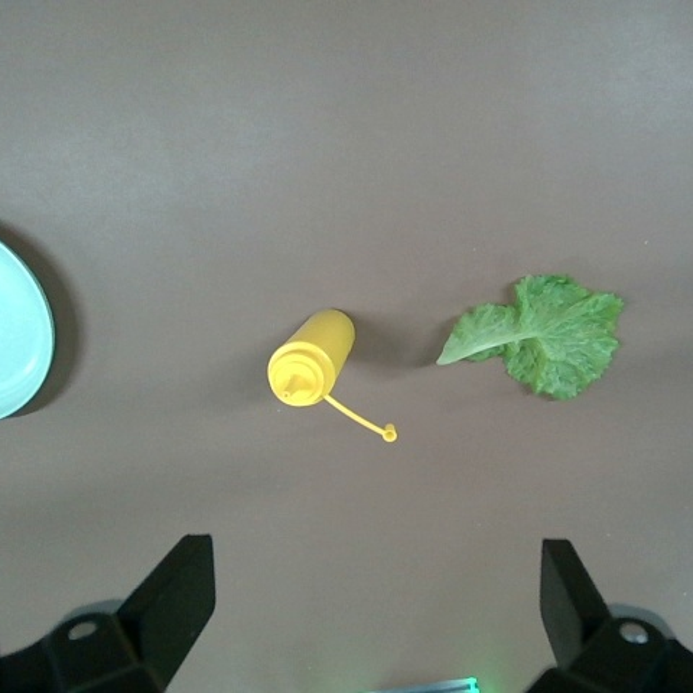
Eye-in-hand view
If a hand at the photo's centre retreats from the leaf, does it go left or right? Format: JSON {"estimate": "left"}
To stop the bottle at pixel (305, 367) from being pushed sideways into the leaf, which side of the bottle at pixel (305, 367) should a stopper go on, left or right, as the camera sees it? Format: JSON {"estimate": "right"}
